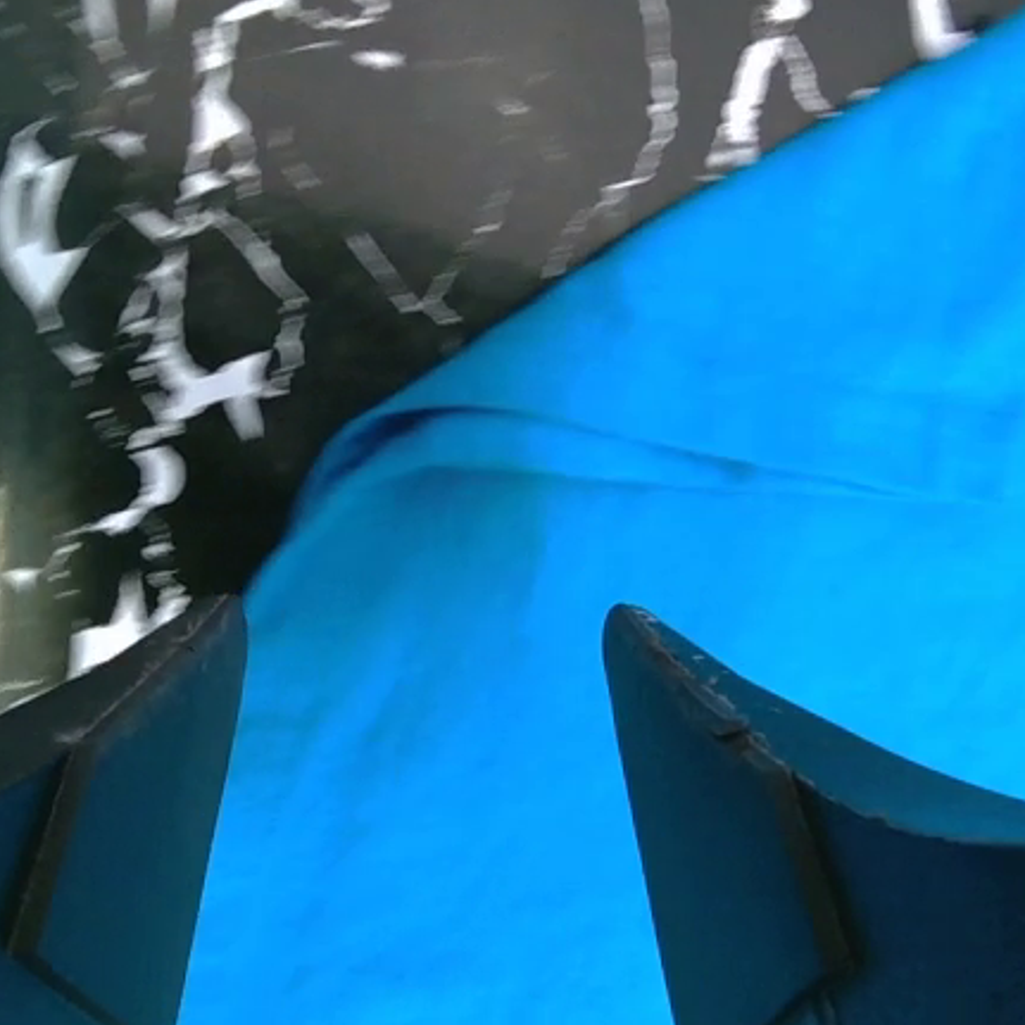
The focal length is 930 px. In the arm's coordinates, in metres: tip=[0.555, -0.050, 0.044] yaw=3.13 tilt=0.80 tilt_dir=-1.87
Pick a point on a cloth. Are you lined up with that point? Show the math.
Cloth: at (857, 417)
Going straight down, the gripper lands at: (389, 592)
Gap right in the image ≈ 0.098 m
Gap up in the image ≈ 0.033 m
Image right, in the arm's axes = (cos(yaw), sin(yaw)) = (cos(3.13), sin(3.13)) = (-1.000, 0.012)
Image up, in the arm's axes = (-sin(yaw), cos(yaw)) = (-0.012, -1.000)
Move = gap right · image right + gap up · image up = 0.098 · (-1.000, 0.012) + 0.033 · (-0.012, -1.000) = (-0.098, -0.032) m
New position = tip + move = (0.555, -0.050) + (-0.098, -0.032) = (0.457, -0.082) m
Distance to move = √((-0.098)² + (-0.032)²) = 0.103 m
Lined up (within 0.02 m)? 0.103 ≥ 0.02, so no
